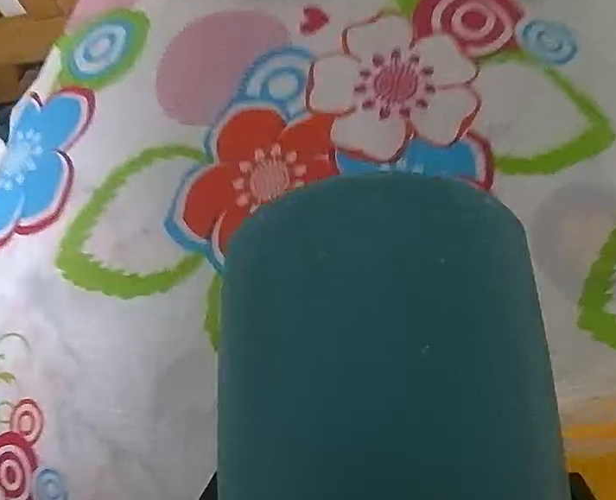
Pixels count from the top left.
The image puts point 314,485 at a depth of 2.9 inches.
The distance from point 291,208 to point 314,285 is 0.6 inches.
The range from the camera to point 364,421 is 2.9 inches.
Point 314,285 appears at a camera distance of 3.3 inches.
